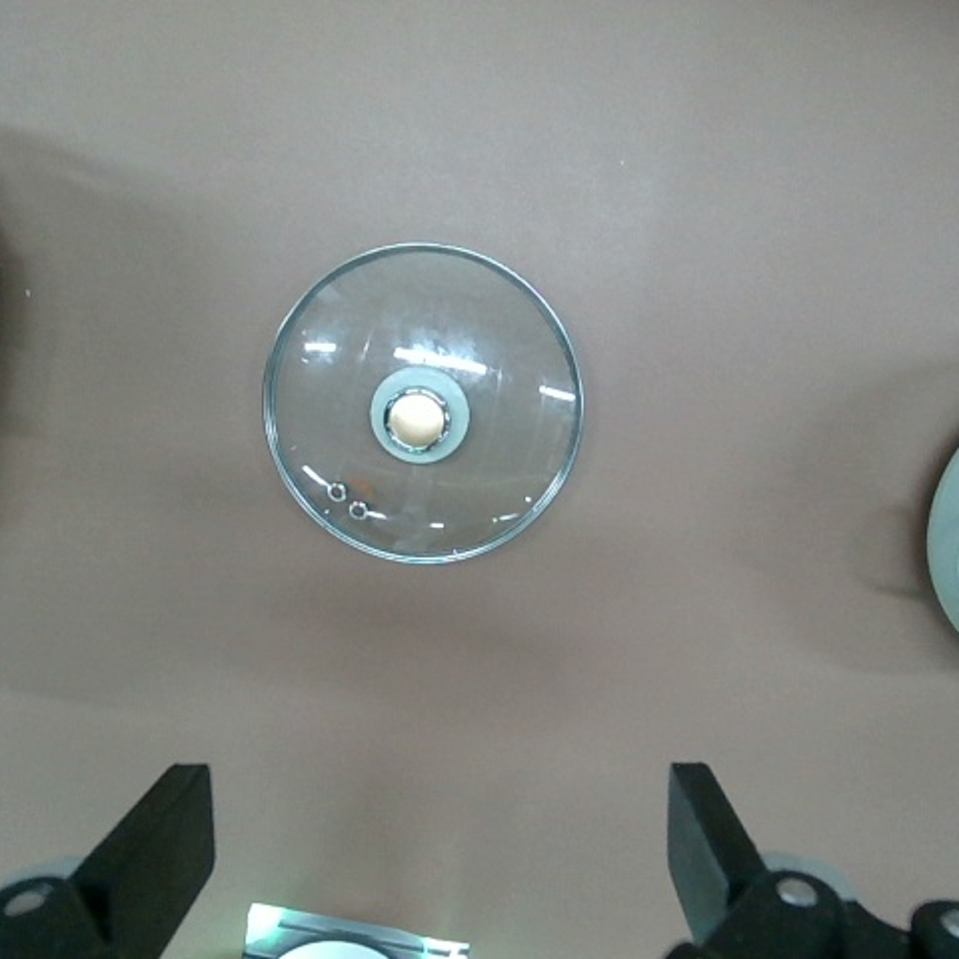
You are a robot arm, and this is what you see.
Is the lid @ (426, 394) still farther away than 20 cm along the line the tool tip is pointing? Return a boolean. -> True
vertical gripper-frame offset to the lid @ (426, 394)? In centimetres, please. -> Up 9.4 cm.
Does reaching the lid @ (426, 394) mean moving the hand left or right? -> Left.
